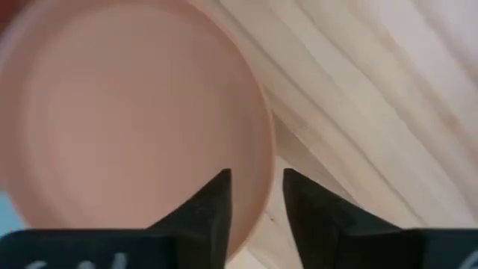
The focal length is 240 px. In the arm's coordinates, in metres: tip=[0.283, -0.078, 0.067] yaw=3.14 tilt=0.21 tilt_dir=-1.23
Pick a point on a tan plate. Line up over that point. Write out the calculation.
Tan plate: pixel (135, 111)
Going straight down, the gripper lands at: (259, 148)
Error right in the image ≈ -0.090 m
Error up in the image ≈ 0.025 m
Image right, in the arm's axes = (cos(yaw), sin(yaw)) = (cos(3.14), sin(3.14)) = (-1.000, 0.002)
Image up, in the arm's axes = (-sin(yaw), cos(yaw)) = (-0.002, -1.000)
Move = error right * image right + error up * image up = -0.090 * (-1.000, 0.002) + 0.025 * (-0.002, -1.000) = (0.090, -0.025) m
New position = tip + move = (0.283, -0.078) + (0.090, -0.025) = (0.373, -0.103) m
Length of the move = sqrt(0.090^2 + (-0.025)^2) = 0.093 m
Lined up already (within 0.02 m)? 0.093 >= 0.02, so no
